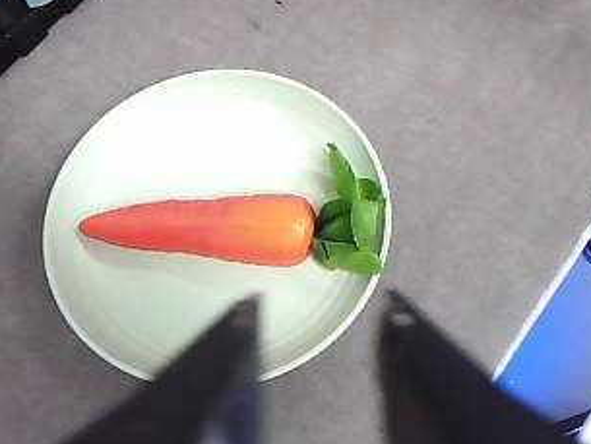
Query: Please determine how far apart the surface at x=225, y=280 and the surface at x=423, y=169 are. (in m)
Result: Looks like 0.140 m.
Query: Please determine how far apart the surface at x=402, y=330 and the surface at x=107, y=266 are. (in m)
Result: Looks like 0.435 m.
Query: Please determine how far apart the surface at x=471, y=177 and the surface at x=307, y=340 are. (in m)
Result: Looks like 0.147 m.
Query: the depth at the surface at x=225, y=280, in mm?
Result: Roughly 526 mm from the viewpoint.
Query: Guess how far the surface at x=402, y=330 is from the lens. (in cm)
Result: Approximately 11.7 cm.
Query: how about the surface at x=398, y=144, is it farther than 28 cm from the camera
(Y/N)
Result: Y
